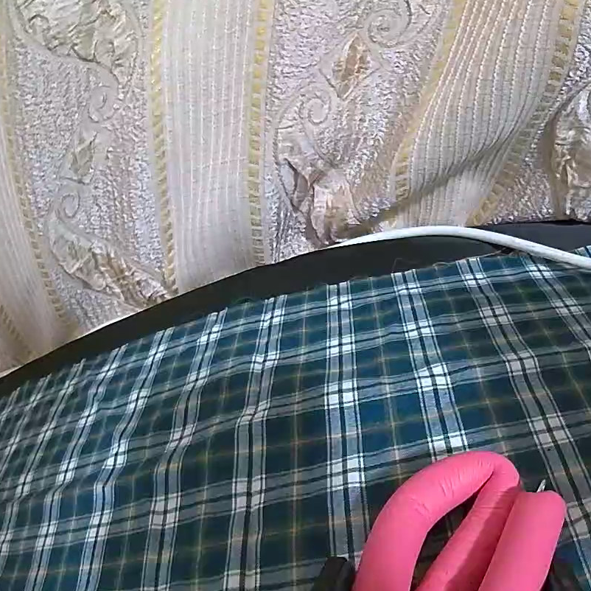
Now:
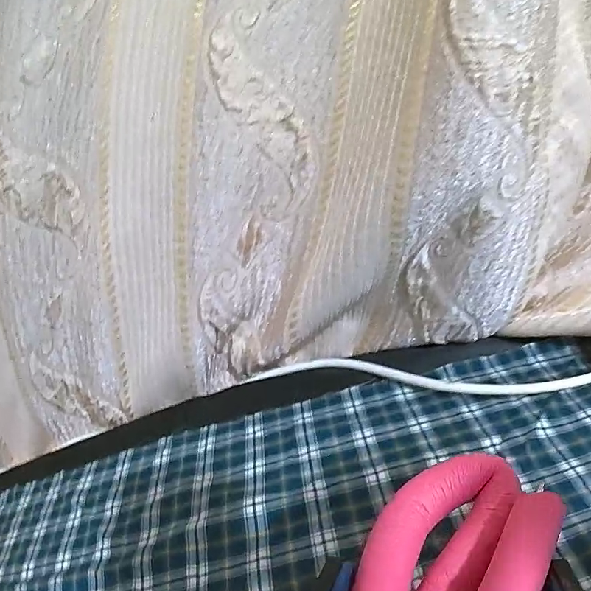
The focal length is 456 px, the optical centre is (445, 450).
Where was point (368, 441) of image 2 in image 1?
[502, 320]
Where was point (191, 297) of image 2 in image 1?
[267, 129]
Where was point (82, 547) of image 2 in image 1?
[92, 452]
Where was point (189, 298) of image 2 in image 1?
[264, 131]
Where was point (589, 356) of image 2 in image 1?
out of view
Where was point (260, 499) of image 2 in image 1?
[350, 386]
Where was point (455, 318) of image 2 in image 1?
out of view
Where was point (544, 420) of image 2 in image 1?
out of view
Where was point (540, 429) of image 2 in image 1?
out of view
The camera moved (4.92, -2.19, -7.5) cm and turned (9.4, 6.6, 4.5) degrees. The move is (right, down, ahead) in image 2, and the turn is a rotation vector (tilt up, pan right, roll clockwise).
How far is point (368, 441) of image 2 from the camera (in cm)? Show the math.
In image 1: (502, 320)
Lens distortion: small
Corrected for the turn = (502, 320) rotated by (-9.4, -6.6, -4.5) degrees = (441, 397)
Shift in x = 441 - 368 = 73 px
Pixels from centre = 441 - 445 = -4 px
Depth = (focal length * move right - pixels from centre * move ahead) / shift = (456 * 4.92 - (-4) * (-7.5)) / 73 = (2243.52 - 30) / 73 = 2213.52 / 73 = 30.3 cm
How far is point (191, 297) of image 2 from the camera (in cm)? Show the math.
In image 1: (267, 129)
Lens distortion: too large to triangulate
Depth by eye ~ 27.4 cm
